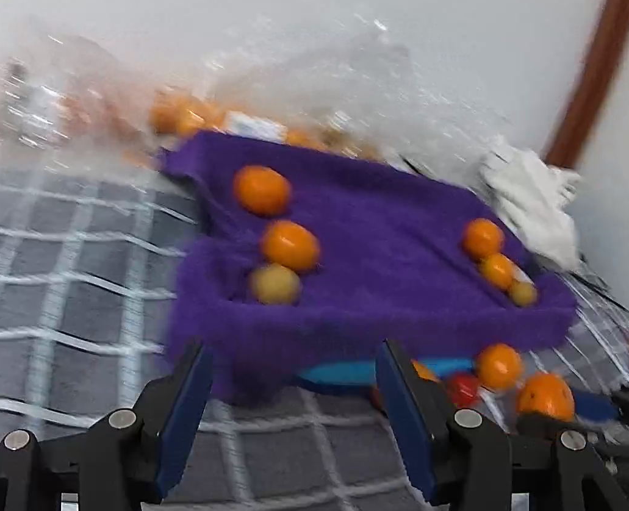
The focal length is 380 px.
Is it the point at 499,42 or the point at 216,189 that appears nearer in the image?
the point at 216,189

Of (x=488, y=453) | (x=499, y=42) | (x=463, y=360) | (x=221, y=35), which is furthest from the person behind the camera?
(x=499, y=42)

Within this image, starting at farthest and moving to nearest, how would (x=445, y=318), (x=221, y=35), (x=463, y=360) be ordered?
(x=221, y=35), (x=463, y=360), (x=445, y=318)

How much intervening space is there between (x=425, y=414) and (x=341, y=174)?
30.5 cm

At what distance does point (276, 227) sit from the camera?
23.7 centimetres

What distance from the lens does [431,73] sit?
1.661ft

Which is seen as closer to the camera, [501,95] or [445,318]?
[445,318]

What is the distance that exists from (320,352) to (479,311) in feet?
0.376

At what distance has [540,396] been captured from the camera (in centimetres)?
18.3

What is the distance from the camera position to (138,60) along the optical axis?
369mm

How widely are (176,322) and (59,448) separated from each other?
0.107 meters

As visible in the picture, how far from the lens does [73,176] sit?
23.2cm

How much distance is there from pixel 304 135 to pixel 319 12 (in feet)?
0.564

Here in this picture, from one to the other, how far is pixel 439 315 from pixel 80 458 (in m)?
0.193

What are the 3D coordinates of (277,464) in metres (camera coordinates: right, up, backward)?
(-0.015, -0.089, -0.142)

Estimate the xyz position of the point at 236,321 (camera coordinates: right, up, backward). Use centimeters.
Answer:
(-3.3, -2.8, -15.6)

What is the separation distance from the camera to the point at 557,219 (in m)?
0.409

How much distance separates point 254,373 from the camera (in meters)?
0.163

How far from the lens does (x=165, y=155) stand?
0.965ft

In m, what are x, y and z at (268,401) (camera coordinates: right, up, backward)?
(-0.021, -0.069, -0.168)

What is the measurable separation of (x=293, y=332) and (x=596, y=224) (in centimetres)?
73.5

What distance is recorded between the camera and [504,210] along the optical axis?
474 millimetres

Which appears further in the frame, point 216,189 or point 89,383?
point 216,189
